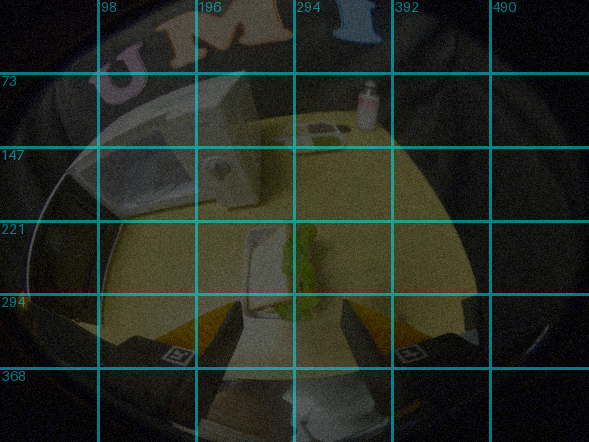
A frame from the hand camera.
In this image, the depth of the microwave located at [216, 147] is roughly 248 millimeters.
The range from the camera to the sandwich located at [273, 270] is 217 millimeters.
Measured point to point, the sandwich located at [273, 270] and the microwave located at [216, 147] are 206 millimeters apart.
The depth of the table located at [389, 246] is 312 millimeters.
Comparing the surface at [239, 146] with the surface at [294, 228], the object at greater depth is the surface at [239, 146].
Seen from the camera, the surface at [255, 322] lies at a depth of 265 millimeters.
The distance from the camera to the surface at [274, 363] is 222 millimeters.
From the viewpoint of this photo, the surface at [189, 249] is 351 millimeters away.
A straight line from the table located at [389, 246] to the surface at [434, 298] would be 138 millimeters long.
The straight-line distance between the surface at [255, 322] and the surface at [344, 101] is 743 millimeters.
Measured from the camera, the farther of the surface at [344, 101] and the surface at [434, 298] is the surface at [344, 101].
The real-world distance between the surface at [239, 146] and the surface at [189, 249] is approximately 246 millimeters.
